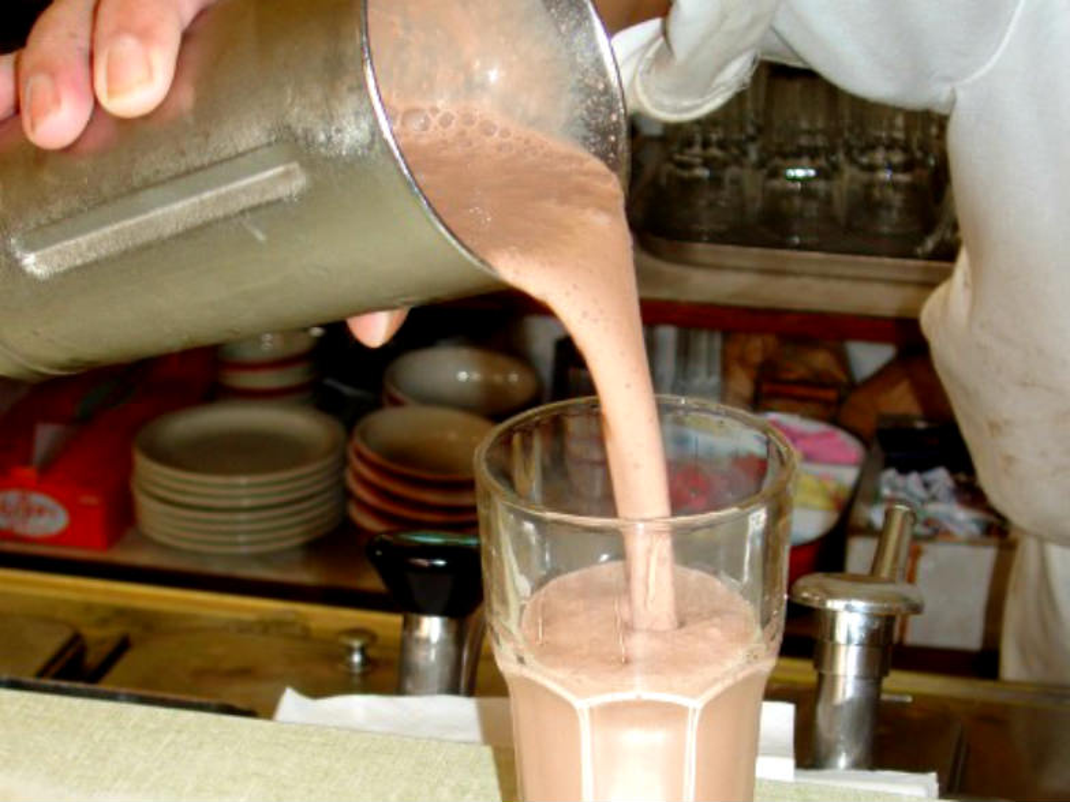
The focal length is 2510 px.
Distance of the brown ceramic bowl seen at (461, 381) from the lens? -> 1.87 meters
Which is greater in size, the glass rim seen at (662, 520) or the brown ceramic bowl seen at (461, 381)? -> the brown ceramic bowl
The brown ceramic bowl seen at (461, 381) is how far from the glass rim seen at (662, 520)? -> 1.15 meters
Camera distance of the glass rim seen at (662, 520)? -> 0.73 meters
